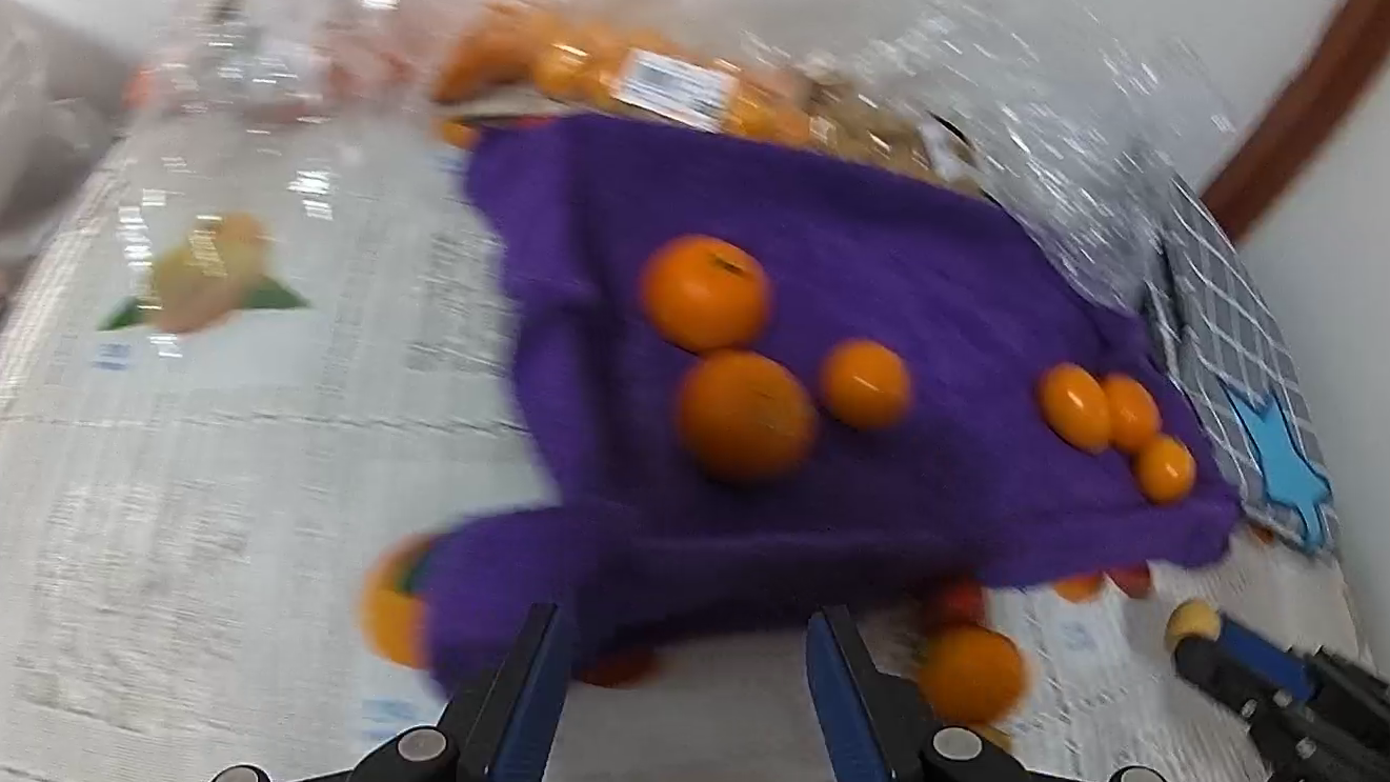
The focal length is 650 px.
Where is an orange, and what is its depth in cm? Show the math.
Location: (742, 413)
Endpoints: (698, 363), (789, 471)
Apparent size = √((789 − 698)² + (471 − 363)²) = 141 px
Physical size ≈ 4.2 cm
Depth = focal length × physical size ÷ apparent size = 650 × 4.2 ÷ 141 = 19.4 cm
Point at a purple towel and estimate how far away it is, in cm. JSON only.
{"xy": [923, 269], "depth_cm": 31.8}
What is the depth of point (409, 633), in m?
0.154
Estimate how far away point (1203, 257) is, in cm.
38.8
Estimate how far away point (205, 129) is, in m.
0.181
